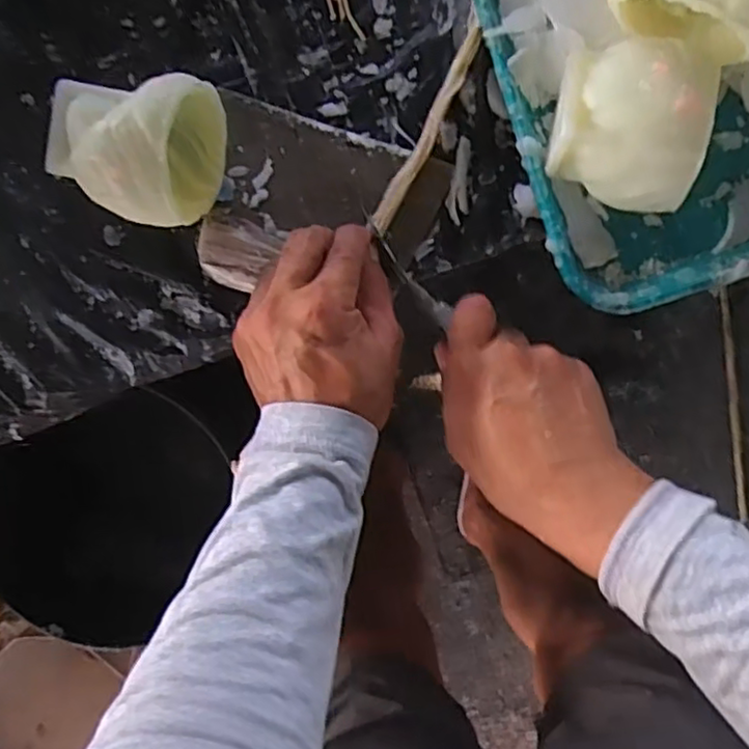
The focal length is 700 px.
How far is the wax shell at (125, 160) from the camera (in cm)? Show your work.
Endpoints: (45, 150), (227, 150)
Actual size ≈ 9.9 cm
Size in pixels = 227 - 45 = 182 px
Distance = focal length * actual size / size in pixels = 700 * 9.9 / 182 = 38.1 cm
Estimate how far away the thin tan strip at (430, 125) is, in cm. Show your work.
Endpoints: (478, 22), (377, 233)
Actual size ≈ 13.4 cm
Size in pixels = sqrt((478 - 377)^2 + (233 - 22)^2) = 234 px
Distance = focal length * actual size / size in pixels = 700 * 13.4 / 234 = 40.1 cm
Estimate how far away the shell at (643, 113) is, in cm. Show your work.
Endpoints: (651, 37), (617, 210)
Actual size ≈ 9.2 cm
Size in pixels = sqrt((651 - 617)^2 + (210 - 37)^2) = 176 px
Distance = focal length * actual size / size in pixels = 700 * 9.2 / 176 = 36.6 cm
